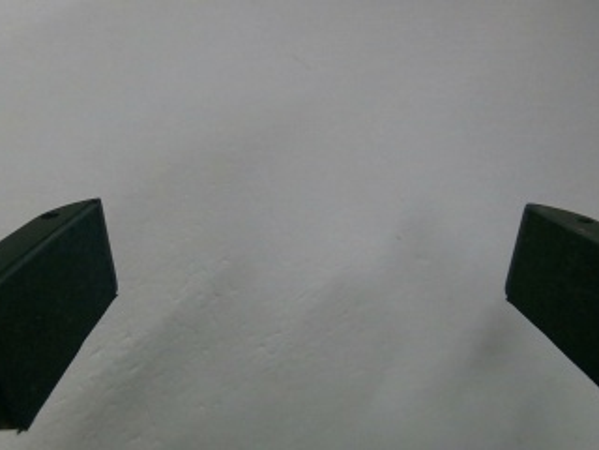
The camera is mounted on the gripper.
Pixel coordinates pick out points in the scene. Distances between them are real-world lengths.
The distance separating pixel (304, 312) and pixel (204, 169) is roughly 0.064 m.
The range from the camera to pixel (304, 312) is 0.125 m.
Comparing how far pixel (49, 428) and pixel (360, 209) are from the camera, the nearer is pixel (49, 428).
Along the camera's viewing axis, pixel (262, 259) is 0.133 m out.
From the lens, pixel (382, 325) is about 0.123 m away.
